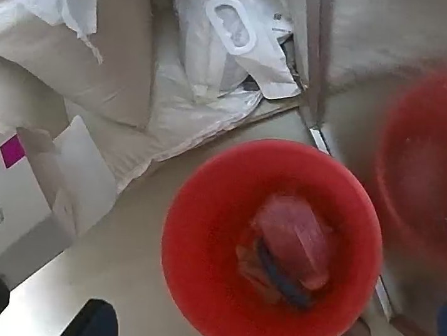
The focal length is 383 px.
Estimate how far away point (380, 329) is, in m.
0.558
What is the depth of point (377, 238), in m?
0.347
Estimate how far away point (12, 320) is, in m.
0.611
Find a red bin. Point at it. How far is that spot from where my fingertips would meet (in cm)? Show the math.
Where the fingertips would meet: at (280, 297), depth ≈ 12.9 cm
Red bin: at (202, 203), depth ≈ 42.3 cm
Ahead = object depth − fingertip depth = 42.3 − 12.9 = 29.4 cm
Right of the fingertips ≈ -8.6 cm
Down from the fingertips ≈ -2.3 cm
Distance = √(ahead² + right² + down²) = √(29.4² + (-8.6)² + (-2.3)²) = 30.7 cm
